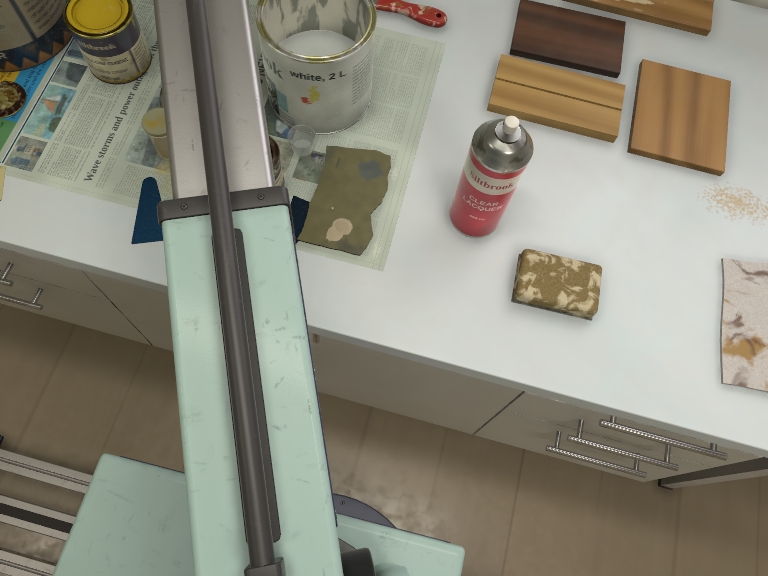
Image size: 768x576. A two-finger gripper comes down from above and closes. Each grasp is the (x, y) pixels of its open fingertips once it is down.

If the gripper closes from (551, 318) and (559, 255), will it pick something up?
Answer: Yes

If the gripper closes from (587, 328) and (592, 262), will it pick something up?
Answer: No

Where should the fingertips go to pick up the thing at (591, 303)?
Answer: [[562, 322], [568, 256]]

